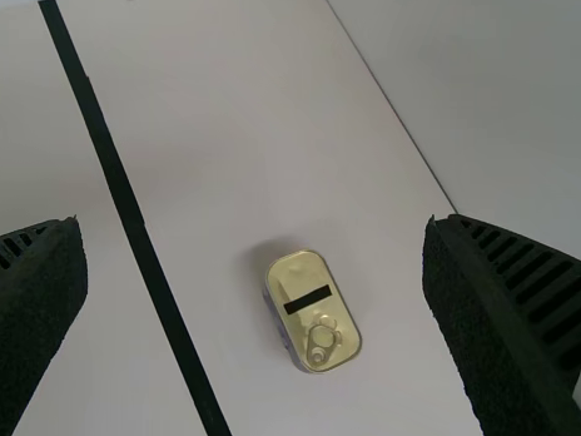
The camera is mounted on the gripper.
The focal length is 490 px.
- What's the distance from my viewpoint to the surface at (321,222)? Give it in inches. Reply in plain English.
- 19.6 inches.
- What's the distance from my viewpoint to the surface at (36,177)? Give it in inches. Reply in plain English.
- 18.3 inches.
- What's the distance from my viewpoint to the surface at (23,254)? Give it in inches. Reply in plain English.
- 3.8 inches.
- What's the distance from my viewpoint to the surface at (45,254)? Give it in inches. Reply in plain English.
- 3.8 inches.
